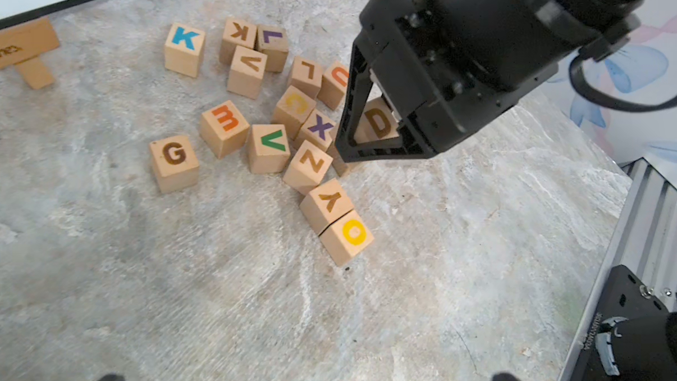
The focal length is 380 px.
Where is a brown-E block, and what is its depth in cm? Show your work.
Location: (173, 157)
Edges: (153, 170), (196, 156)
Apparent span = sqrt((196 - 153)**2 + (170 - 156)**2) = 45 px
Physical span ~ 3.2 cm
Distance = focal length * physical span / apparent span = 380 * 3.2 / 45 = 27.0 cm
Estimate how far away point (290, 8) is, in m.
0.449
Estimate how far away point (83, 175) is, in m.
0.290
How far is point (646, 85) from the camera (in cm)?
49.8
